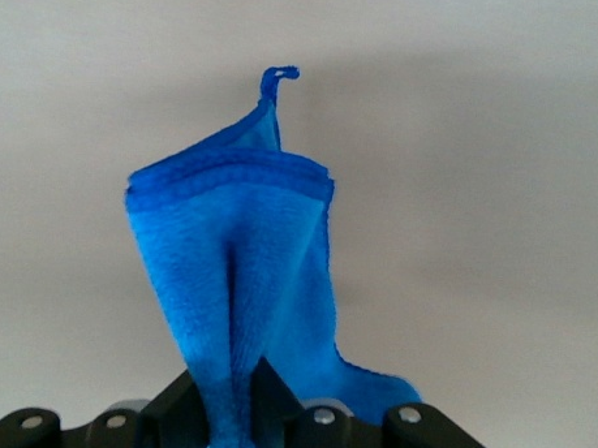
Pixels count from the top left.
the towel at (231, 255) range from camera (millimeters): 138
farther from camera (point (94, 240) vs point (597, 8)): point (94, 240)
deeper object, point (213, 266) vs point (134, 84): point (134, 84)
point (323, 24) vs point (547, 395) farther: point (547, 395)
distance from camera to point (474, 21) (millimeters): 285
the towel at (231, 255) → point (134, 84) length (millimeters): 263
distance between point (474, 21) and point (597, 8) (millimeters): 61
